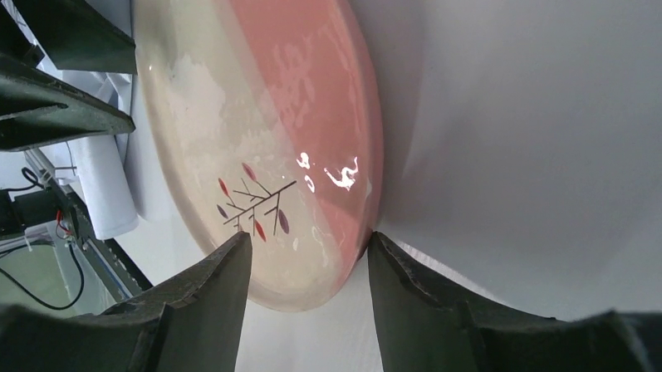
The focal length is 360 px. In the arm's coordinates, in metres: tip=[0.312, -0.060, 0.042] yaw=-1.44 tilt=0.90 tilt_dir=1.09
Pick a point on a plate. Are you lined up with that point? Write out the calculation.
Plate: at (257, 78)
Going straight down, the gripper lands at: (337, 225)
Error right in the image ≈ -0.054 m
Error up in the image ≈ 0.060 m
Image right, in the arm's axes = (cos(yaw), sin(yaw)) = (cos(-1.44), sin(-1.44)) = (0.130, -0.991)
Image up, in the arm's axes = (-sin(yaw), cos(yaw)) = (0.991, 0.130)
Move = error right × image right + error up × image up = -0.054 × (0.130, -0.991) + 0.060 × (0.991, 0.130) = (0.052, 0.061) m
Target = tip + move = (0.312, -0.060) + (0.052, 0.061) = (0.364, 0.001) m
Distance to move = √(0.052² + 0.061²) = 0.080 m
Lined up (within 0.02 m)? 0.080 ≥ 0.02, so no
